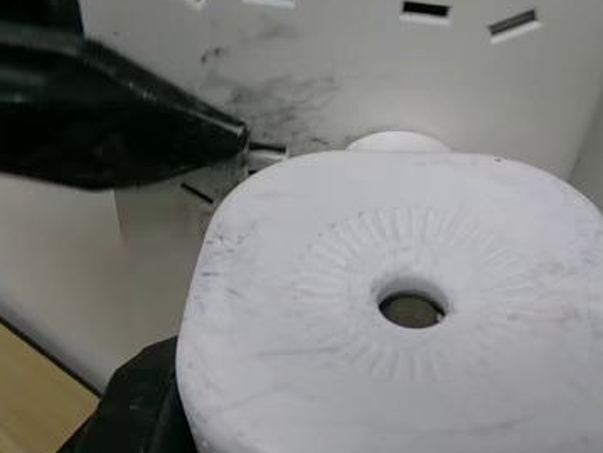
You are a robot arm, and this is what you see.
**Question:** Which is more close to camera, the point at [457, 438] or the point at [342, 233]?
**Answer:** the point at [457, 438]

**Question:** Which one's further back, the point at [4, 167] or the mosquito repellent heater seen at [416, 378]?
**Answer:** the point at [4, 167]

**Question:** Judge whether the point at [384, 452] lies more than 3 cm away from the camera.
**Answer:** yes

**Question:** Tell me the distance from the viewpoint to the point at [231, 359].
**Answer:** 7.1 cm

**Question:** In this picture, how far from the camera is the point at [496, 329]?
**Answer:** 7.4 cm

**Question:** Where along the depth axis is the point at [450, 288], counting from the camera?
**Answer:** 7.9 cm

